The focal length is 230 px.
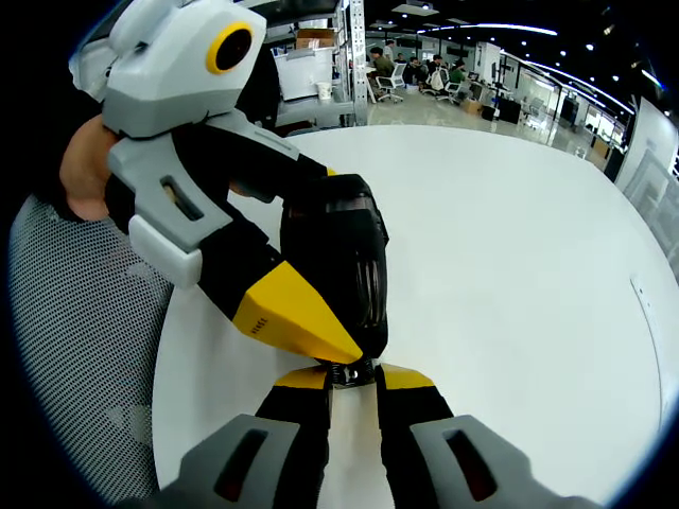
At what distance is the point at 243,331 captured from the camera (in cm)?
7.2

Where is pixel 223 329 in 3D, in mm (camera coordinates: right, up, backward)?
(-93, -51, -144)

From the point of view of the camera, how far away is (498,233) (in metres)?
0.184

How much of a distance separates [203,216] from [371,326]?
0.081 meters

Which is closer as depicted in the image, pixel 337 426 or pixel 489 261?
pixel 337 426

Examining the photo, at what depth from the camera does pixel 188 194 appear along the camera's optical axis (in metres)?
0.064

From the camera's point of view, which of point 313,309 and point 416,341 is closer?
point 313,309

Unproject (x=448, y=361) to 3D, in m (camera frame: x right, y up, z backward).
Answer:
(0.062, -0.062, -0.119)

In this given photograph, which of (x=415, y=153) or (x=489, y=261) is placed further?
(x=415, y=153)

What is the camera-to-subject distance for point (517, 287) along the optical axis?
145 mm

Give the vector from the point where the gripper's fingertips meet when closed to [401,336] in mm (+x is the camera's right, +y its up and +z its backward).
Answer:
(30, 14, -8)

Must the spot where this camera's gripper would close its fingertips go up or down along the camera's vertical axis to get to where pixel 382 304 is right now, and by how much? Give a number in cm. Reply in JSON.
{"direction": "up", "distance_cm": 4.2}

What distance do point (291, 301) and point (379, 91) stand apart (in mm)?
4493

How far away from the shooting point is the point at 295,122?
2.564 ft

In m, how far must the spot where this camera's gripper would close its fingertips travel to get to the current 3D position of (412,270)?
0.080

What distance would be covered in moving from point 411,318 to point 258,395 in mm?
111

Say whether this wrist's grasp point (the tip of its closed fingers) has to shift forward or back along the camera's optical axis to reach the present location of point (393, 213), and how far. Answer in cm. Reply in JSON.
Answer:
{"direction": "forward", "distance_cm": 8.3}

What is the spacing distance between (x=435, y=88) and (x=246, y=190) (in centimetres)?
499.8

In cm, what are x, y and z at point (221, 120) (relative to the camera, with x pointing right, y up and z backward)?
(-7.4, 8.3, -9.8)

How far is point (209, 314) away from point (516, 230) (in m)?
0.297

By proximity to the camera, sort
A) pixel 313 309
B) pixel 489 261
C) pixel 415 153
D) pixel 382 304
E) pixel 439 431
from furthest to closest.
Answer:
pixel 415 153, pixel 489 261, pixel 382 304, pixel 313 309, pixel 439 431

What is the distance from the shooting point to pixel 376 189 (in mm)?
237

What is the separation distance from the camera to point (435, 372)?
4.57 inches

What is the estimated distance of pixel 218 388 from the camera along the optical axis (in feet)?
0.377

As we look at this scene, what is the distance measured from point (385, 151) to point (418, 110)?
3564mm

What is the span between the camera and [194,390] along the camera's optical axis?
11.2 cm

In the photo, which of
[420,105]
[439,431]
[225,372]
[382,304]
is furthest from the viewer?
[420,105]
